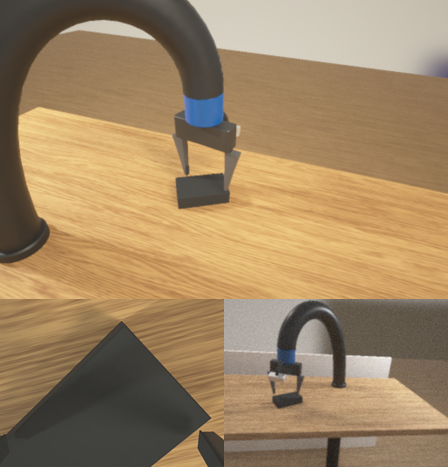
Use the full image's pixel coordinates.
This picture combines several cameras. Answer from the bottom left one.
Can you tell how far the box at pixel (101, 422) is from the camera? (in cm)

11.5 centimetres

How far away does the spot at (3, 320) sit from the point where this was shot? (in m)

0.128 metres

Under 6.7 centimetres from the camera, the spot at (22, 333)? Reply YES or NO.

NO

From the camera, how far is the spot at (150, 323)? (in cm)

12.9 centimetres

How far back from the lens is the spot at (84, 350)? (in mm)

134 millimetres

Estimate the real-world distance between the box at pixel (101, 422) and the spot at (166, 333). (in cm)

6.8 centimetres

